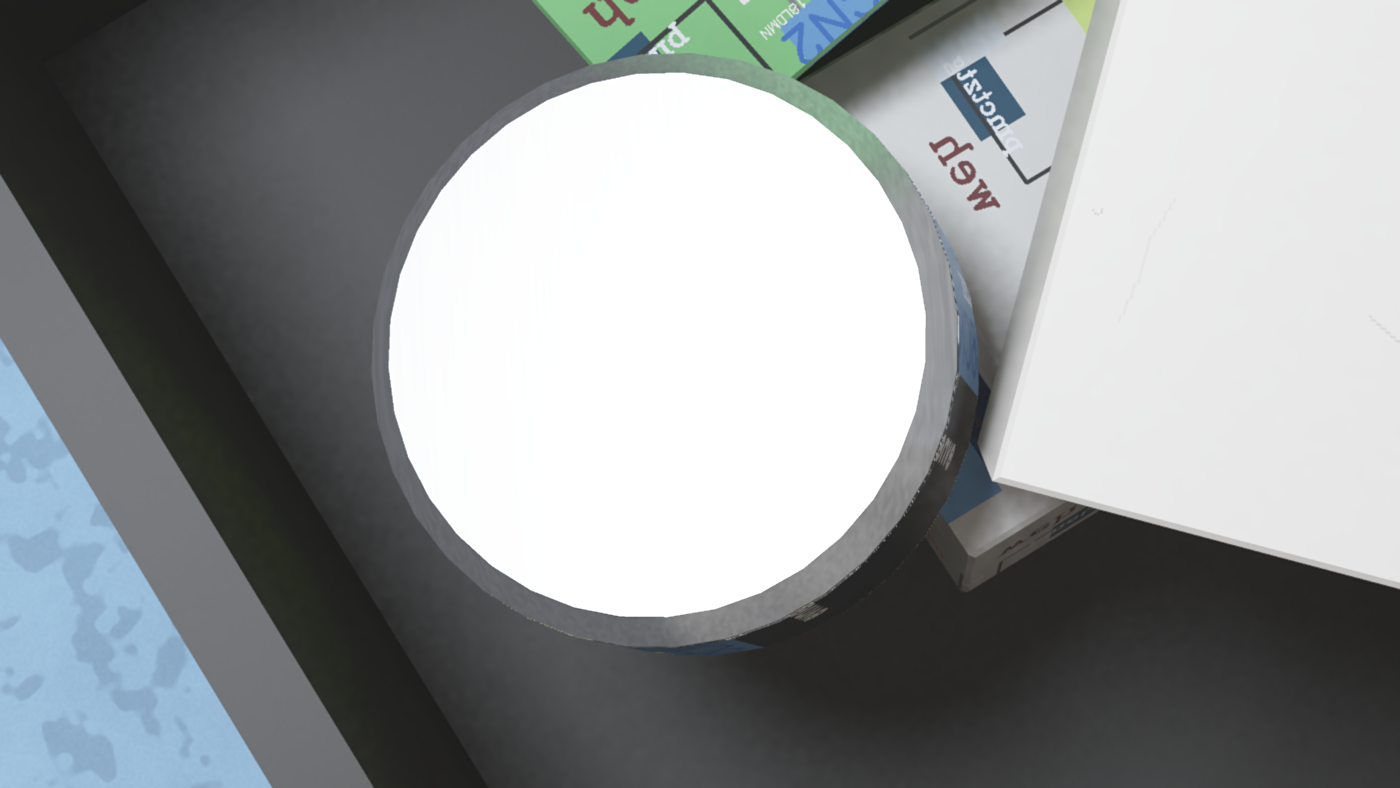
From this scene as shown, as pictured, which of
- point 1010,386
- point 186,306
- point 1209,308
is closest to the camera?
point 1209,308

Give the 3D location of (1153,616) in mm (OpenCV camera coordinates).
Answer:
(88, 43, 526)

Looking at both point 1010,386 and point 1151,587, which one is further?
point 1151,587

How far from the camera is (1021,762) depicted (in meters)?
0.523

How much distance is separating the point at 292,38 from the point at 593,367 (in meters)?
0.187

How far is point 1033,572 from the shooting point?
52.7cm

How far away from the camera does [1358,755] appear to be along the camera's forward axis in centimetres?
52.3

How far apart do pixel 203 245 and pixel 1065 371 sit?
244 millimetres

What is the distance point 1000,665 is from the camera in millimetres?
525

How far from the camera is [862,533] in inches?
14.58

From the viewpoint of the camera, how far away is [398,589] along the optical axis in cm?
52.7

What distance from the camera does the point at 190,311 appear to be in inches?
20.55

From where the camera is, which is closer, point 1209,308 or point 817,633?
point 1209,308

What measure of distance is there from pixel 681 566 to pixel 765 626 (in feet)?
0.047

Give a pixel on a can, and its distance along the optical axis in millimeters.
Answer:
(675, 357), 378 millimeters

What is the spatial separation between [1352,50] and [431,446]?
13.7 cm

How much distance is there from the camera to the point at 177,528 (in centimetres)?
36.1

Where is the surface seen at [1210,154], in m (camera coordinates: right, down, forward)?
(0.064, -0.030, 0.338)
